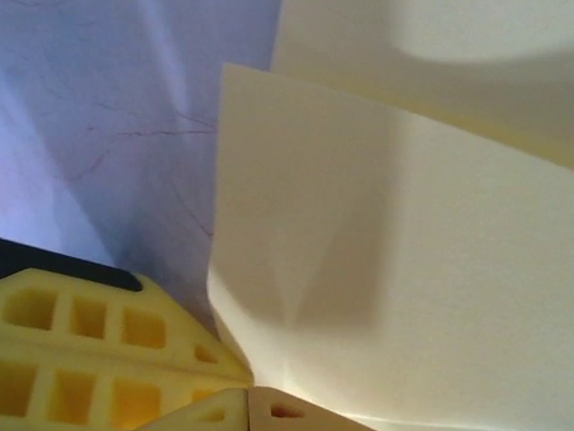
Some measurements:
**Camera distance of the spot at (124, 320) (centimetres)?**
Around 11 cm.

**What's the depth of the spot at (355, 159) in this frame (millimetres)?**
Estimated at 81 mm.

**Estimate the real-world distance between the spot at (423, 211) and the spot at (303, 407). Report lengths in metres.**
0.04 m

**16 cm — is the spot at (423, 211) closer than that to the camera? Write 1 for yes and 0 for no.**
1

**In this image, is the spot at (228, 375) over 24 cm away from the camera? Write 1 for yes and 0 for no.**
0

